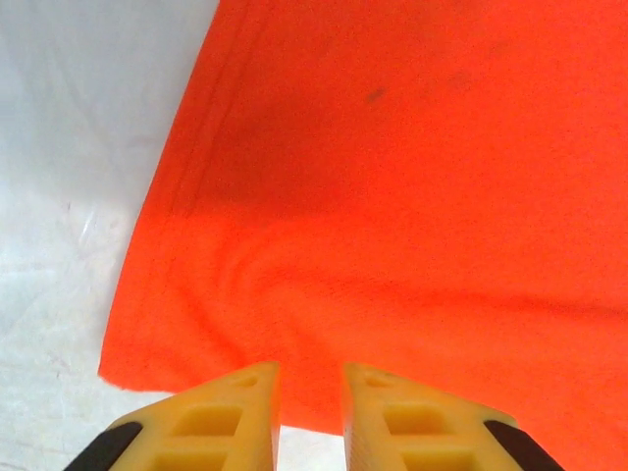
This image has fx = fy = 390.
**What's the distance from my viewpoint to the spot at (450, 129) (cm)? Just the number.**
13.2

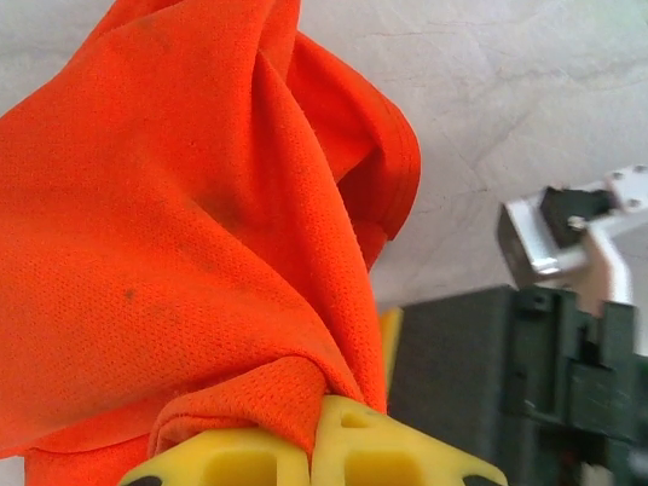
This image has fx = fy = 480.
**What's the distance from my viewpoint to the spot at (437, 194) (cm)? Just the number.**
31.1

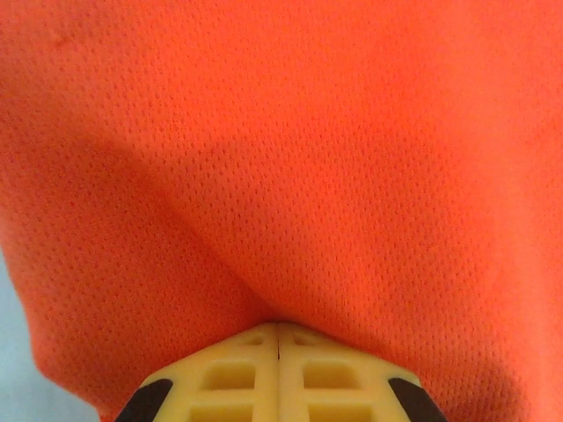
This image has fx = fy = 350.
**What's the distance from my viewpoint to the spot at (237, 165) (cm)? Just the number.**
6.5

